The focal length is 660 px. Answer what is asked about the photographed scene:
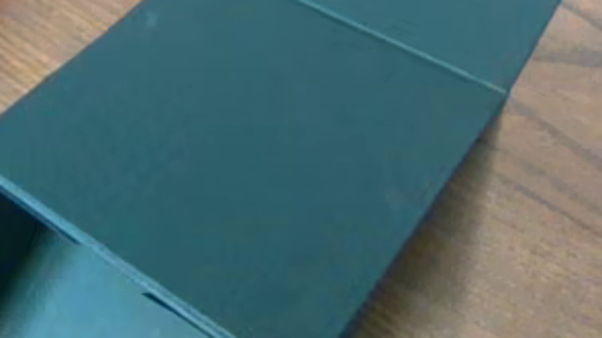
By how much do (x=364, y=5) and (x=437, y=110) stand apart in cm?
7.8

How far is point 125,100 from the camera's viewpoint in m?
0.336

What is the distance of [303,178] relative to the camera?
1.018 ft

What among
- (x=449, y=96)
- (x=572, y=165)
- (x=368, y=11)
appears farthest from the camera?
(x=368, y=11)

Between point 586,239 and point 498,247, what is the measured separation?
0.133 ft

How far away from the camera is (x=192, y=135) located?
1.066ft

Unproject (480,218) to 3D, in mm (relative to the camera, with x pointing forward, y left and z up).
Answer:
(324, -89, -25)

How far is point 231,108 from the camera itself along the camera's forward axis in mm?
335

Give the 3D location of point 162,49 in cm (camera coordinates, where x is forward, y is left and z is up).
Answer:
(35.8, 7.4, 6.4)

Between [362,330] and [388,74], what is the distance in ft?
0.436

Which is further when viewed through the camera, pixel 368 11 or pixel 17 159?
pixel 368 11

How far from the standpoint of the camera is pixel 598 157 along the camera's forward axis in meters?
0.317

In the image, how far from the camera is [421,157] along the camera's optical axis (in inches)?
12.51

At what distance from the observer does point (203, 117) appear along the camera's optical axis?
0.331 metres

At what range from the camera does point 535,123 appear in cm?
32.9

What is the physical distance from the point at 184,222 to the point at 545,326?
17.4 centimetres

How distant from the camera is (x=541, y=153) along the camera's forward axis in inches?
12.78

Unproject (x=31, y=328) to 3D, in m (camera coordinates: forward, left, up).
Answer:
(0.375, 0.152, -0.091)

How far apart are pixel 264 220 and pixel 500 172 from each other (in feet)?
0.400

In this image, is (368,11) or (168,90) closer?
(168,90)

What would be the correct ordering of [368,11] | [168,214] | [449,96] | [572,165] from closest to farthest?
[168,214], [572,165], [449,96], [368,11]

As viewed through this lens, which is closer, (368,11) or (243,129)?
(243,129)

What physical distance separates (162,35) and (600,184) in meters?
0.239
